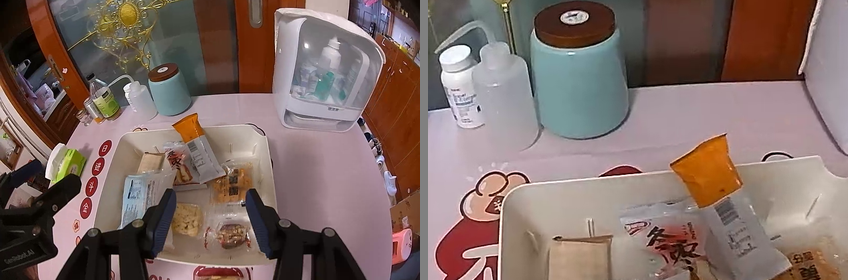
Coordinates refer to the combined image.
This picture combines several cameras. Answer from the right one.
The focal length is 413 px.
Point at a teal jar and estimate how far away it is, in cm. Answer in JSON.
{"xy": [580, 74], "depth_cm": 41.3}
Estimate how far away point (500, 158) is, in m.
0.476
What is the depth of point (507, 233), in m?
0.316
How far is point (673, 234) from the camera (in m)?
0.333
